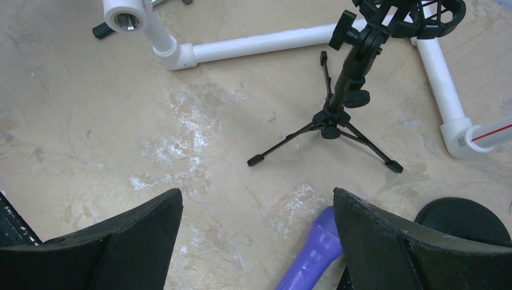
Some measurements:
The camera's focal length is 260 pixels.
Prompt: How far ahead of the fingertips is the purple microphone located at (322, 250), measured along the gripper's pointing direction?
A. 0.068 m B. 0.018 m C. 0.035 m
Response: C

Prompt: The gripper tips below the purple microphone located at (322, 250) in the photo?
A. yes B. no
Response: B

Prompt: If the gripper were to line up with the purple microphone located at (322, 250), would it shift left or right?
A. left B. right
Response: B

